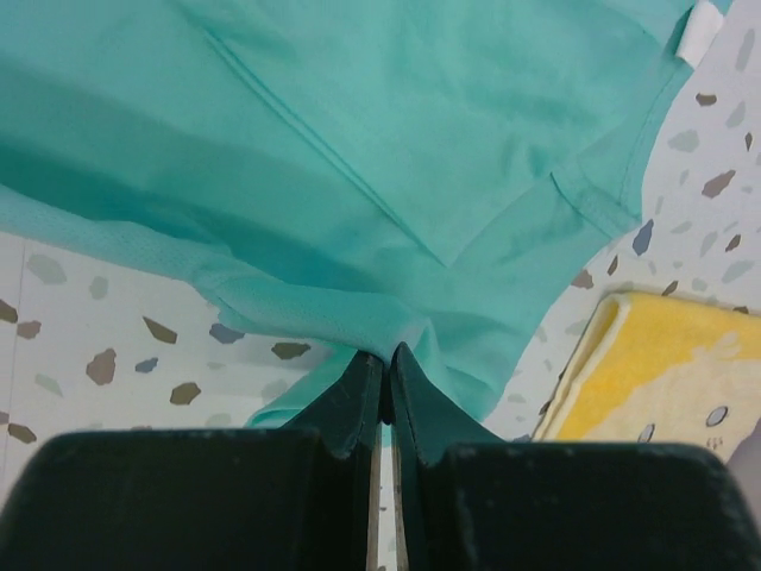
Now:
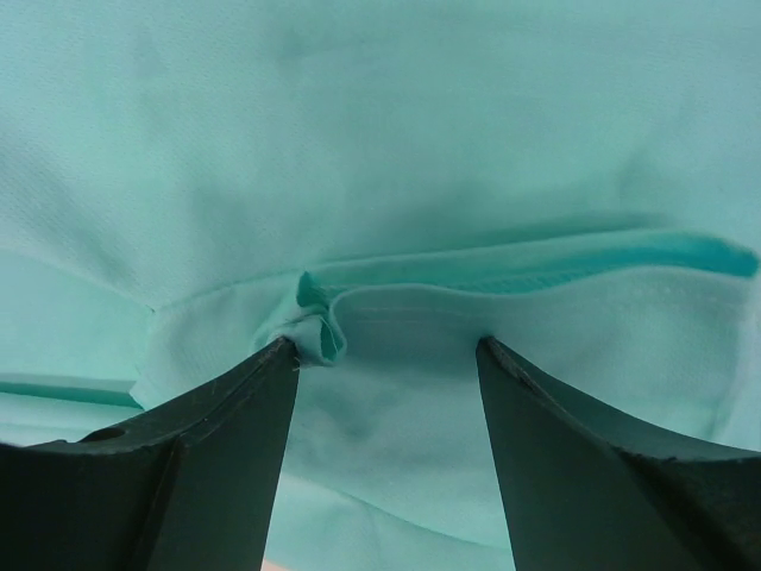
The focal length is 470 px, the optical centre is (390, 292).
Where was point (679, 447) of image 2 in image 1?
on the gripper
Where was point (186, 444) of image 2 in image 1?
on the gripper
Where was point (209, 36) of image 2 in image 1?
out of view
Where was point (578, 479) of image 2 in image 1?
on the gripper
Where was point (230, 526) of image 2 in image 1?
on the gripper
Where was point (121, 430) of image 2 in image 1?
on the gripper
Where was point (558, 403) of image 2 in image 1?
on the gripper
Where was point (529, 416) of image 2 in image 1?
on the gripper
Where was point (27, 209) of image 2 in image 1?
out of view
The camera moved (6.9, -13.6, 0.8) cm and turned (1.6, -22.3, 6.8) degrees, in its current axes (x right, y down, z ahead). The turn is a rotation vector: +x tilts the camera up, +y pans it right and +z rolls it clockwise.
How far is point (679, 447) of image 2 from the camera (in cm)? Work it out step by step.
Match in image 1: it moves with the camera, so can't triangulate
Estimated depth: about 6.3 cm
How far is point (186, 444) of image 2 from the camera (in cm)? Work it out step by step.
Match in image 1: it moves with the camera, so can't triangulate
Estimated depth: about 7.0 cm
